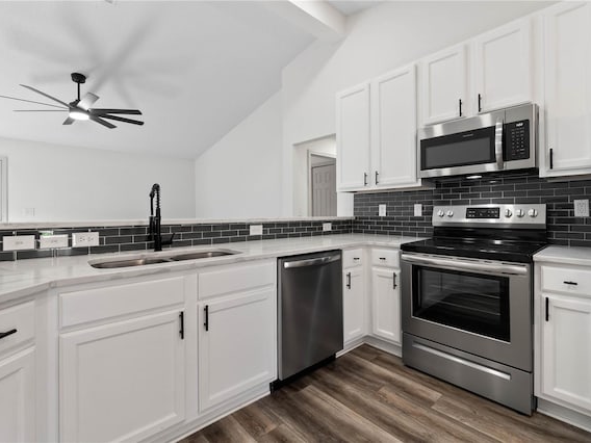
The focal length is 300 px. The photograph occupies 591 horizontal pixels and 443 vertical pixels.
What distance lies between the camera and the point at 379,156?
2707 millimetres

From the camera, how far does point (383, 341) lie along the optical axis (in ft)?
8.10

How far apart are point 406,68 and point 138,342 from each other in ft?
8.83

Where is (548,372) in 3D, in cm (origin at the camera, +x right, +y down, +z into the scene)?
(136, 81, 161)

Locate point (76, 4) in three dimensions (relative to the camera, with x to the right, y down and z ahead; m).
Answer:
(-2.20, -2.18, 3.02)

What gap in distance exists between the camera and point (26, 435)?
104 cm

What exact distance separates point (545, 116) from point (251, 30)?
338cm

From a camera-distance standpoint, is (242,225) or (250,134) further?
(250,134)

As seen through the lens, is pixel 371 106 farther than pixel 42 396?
Yes

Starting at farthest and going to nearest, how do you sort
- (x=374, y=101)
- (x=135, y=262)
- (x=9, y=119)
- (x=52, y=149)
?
(x=52, y=149) → (x=9, y=119) → (x=374, y=101) → (x=135, y=262)

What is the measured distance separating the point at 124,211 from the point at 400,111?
616 cm

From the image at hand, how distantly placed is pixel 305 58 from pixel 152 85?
231 centimetres

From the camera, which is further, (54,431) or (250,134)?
(250,134)

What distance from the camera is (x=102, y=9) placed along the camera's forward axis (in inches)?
123

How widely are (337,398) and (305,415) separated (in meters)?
0.25

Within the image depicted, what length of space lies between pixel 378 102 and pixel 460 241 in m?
1.38

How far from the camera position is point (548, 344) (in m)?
1.61

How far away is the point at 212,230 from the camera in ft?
7.40

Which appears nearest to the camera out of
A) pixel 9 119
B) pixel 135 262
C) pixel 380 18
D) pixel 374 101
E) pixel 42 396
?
pixel 42 396

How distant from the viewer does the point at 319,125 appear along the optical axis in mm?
3910

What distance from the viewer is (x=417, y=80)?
8.04 feet

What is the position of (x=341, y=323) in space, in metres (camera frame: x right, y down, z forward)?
(0.35, 0.78, 2.29)

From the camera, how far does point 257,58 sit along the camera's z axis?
172 inches
